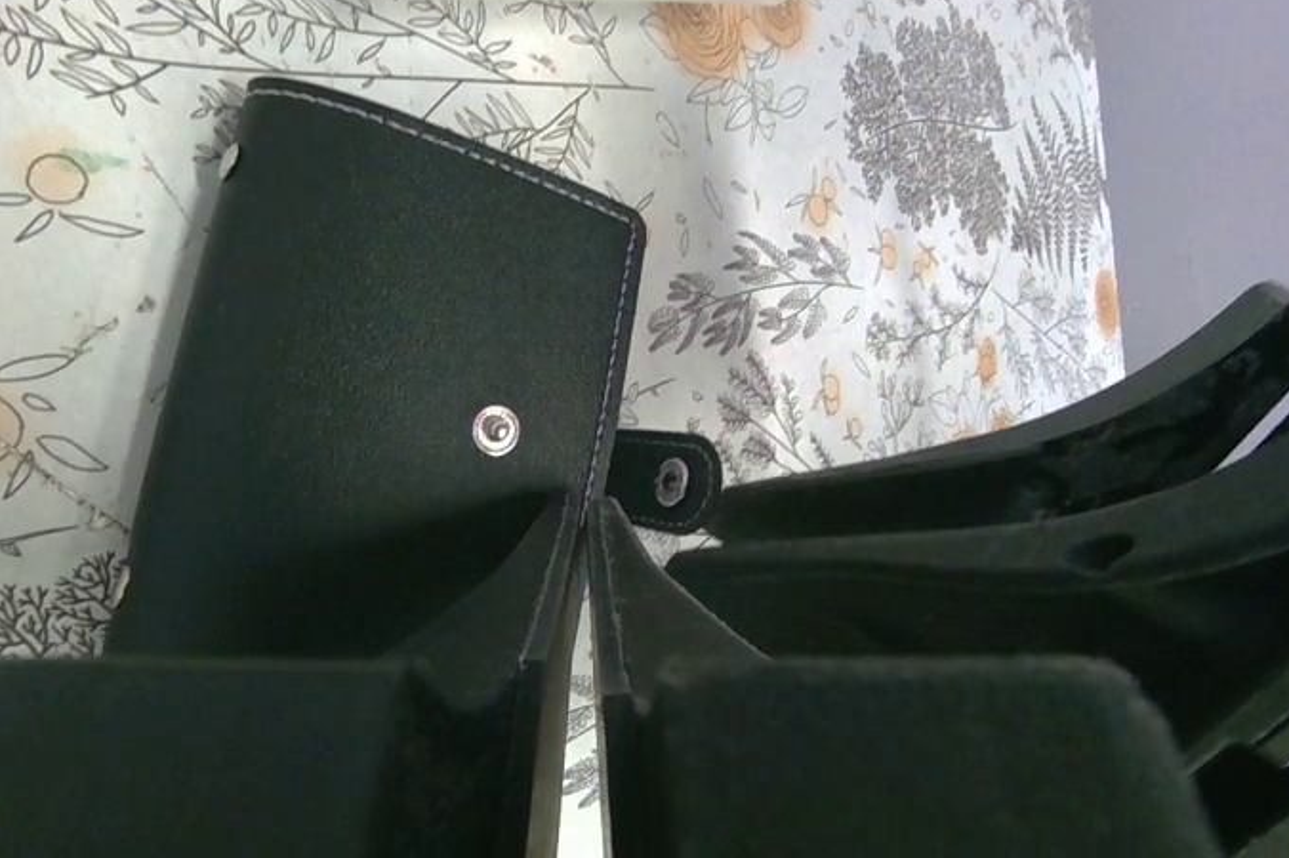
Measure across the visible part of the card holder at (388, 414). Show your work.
True size ~ 7.9 cm
Edges: (176, 359), (607, 467)
Size in pixels = sqrt((607 - 176)**2 + (467 - 359)**2) = 444 px
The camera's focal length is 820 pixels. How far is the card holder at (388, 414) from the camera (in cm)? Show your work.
Distance = focal length * true size / size in pixels = 820 * 7.9 / 444 = 14.6 cm
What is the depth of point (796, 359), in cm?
26.4
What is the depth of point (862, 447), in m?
0.290
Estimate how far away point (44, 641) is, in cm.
12.7
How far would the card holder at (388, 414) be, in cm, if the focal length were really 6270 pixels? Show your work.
Distance = focal length * true size / size in pixels = 6270 * 7.9 / 444 = 111.6 cm
